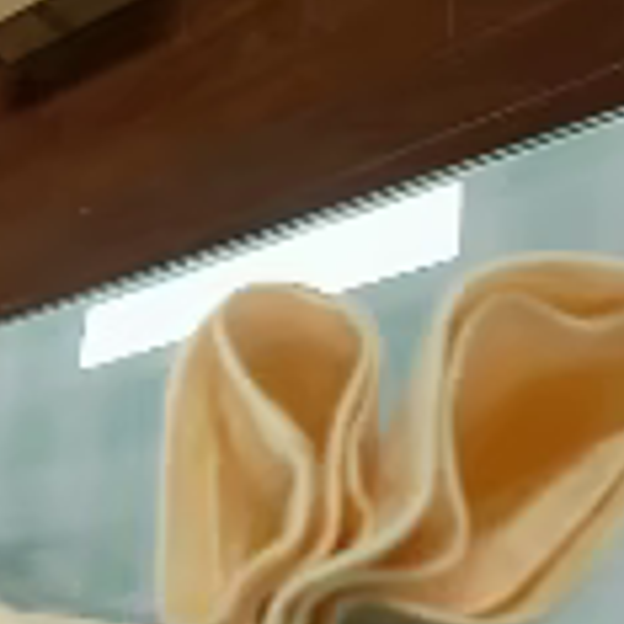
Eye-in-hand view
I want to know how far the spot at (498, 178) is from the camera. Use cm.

51.6

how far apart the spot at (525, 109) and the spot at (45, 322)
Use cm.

88.0

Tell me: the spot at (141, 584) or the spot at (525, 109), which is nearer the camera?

spot at (141, 584)

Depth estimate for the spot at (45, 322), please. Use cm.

68.2

